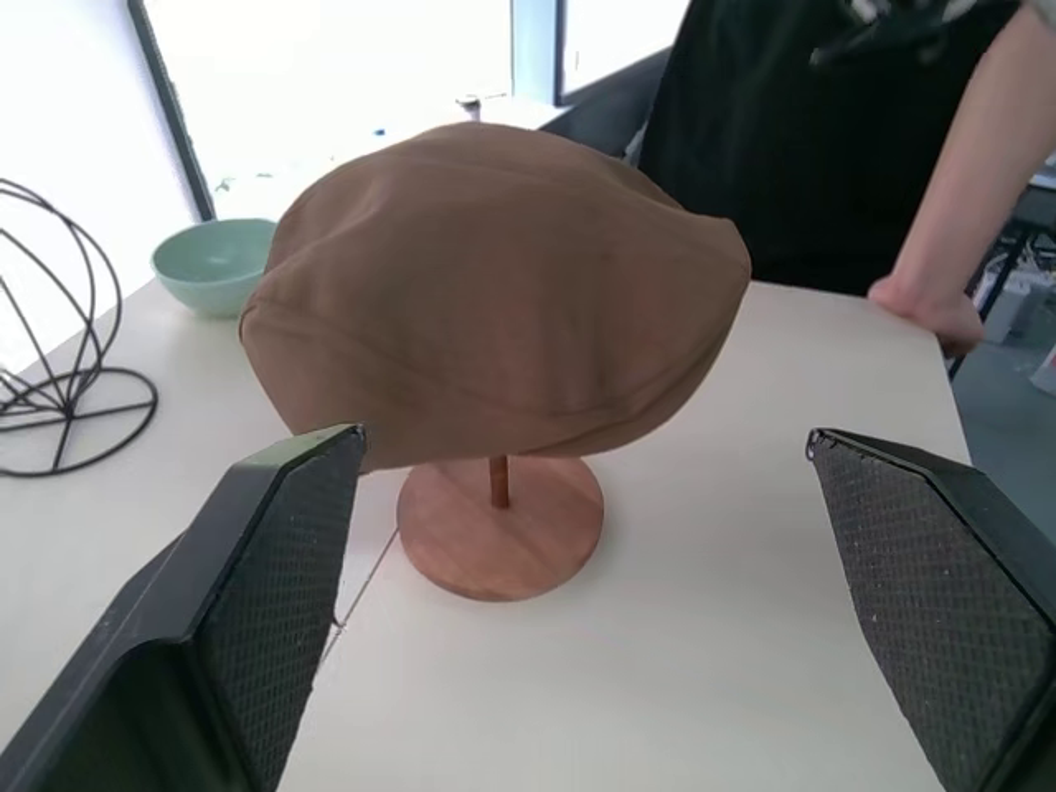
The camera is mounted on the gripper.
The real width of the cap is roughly 20.7 cm.
